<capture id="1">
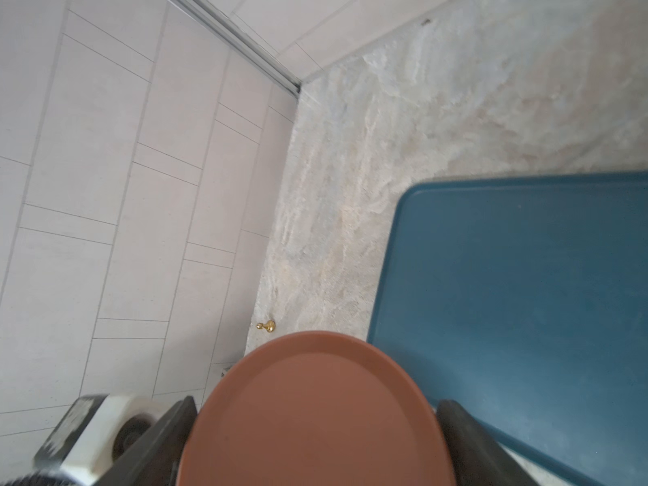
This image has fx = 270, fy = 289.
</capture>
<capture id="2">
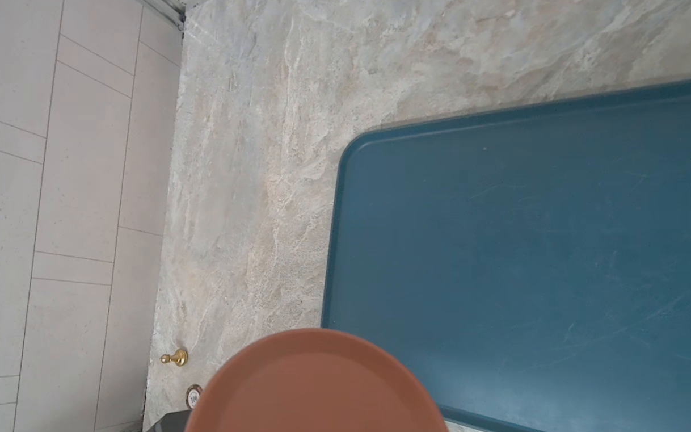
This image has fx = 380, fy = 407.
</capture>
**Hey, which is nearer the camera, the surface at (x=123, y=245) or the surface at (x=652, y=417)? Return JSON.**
{"value": "surface at (x=652, y=417)"}

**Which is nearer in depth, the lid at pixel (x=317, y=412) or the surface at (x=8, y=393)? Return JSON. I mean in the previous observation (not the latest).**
{"value": "lid at pixel (x=317, y=412)"}

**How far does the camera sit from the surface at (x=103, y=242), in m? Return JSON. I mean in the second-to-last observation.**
{"value_m": 0.515}

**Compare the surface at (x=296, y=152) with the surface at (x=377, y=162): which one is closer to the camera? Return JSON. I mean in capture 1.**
{"value": "surface at (x=377, y=162)"}

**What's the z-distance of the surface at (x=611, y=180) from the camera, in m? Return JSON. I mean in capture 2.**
{"value_m": 0.346}

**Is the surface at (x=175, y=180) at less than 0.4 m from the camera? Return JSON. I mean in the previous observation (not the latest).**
{"value": false}

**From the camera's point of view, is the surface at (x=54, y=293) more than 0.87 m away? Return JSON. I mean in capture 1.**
{"value": false}

